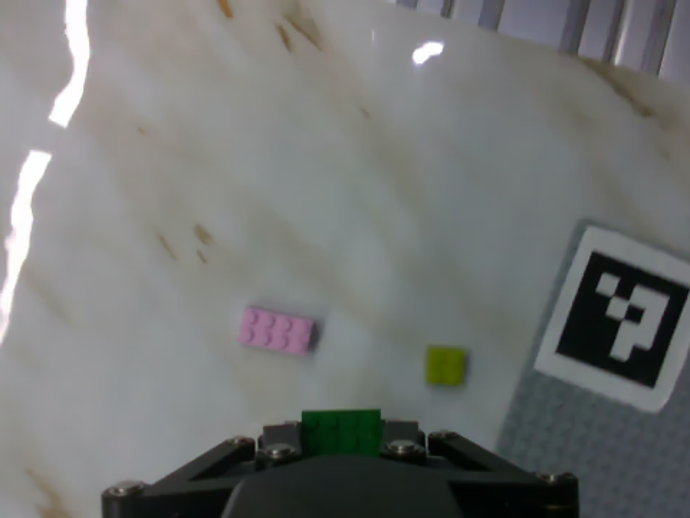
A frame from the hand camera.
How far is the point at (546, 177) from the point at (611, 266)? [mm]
Best guess: 53 mm.
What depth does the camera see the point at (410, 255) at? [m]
The depth is 0.309 m.
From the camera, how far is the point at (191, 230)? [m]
I'd estimate 0.305 m.
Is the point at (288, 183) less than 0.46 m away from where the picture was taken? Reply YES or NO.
YES
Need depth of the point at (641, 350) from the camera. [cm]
About 31.0 cm from the camera.
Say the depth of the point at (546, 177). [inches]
12.2 in or so.
